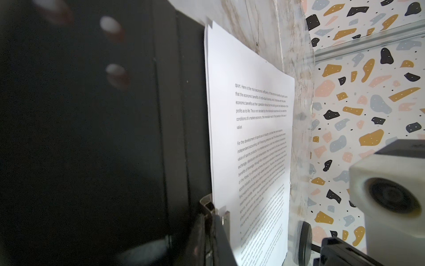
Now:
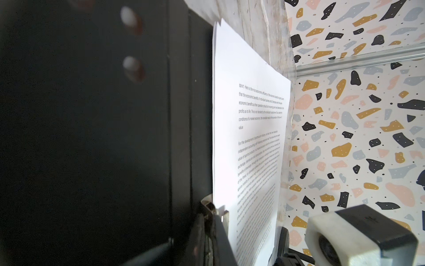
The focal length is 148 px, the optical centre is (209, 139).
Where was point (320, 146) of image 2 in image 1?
[345, 135]
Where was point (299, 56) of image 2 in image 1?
[318, 39]
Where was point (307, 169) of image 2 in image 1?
[330, 160]
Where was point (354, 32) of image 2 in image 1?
[382, 3]
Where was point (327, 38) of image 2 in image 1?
[349, 14]
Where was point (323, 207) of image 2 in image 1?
[350, 202]
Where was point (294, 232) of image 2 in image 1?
[318, 229]
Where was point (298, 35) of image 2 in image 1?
[315, 15]
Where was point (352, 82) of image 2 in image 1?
[382, 61]
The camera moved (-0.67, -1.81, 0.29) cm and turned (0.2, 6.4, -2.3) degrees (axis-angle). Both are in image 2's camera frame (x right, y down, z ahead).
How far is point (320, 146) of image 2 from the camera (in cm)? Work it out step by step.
In image 1: (345, 135)
Lens distortion: small
With the camera's turn undone = (345, 135) rotated by (-0.2, -6.4, 2.3) degrees = (317, 141)
Shift in y = 141 − 146 = -5 px, too small to triangulate
Depth by eye ≈ 54.9 cm
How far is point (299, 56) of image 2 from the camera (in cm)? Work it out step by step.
In image 1: (318, 39)
Lens distortion: small, but non-square pixels can throw off triangulation
Depth by eye ≈ 51.3 cm
